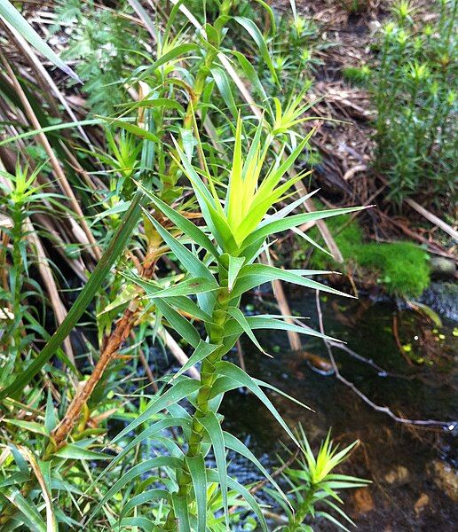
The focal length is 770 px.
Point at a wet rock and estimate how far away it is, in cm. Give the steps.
Location: (446, 479)
Opposite edges: (435, 460), (457, 502)
Size in pixels = √((457 - 435)² + (502 - 460)²) = 47 px
Real size ≈ 10.4 cm
Depth = focal length × real size / size in pixels = 770 × 10.4 / 47 = 170.4 cm
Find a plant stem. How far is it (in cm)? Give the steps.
Location: (204, 392)
Opposite edges: (174, 528), (225, 271)
Size in pixels = √((225 - 174)² + (528 - 271)²) = 262 px
Real size ≈ 31.6 cm
Depth = focal length × real size / size in pixels = 770 × 31.6 / 262 = 92.9 cm
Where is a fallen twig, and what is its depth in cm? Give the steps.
Location: (366, 398)
Opposite edges: (316, 304), (451, 430)
Size in pixels = √((451 - 316)² + (430 - 304)²) = 185 px
Real size ≈ 44.2 cm
Depth = focal length × real size / size in pixels = 770 × 44.2 / 185 = 184.0 cm
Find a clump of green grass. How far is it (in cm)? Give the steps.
Location: (380, 260)
Opposite edges: (312, 237), (429, 278)
Size in pixels = √((429 - 312)² + (278 - 237)²) = 124 px
Real size ≈ 36.8 cm
Depth = focal length × real size / size in pixels = 770 × 36.8 / 124 = 228.5 cm
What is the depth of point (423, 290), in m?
2.30
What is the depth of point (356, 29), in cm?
302.8
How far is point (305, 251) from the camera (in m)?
2.25
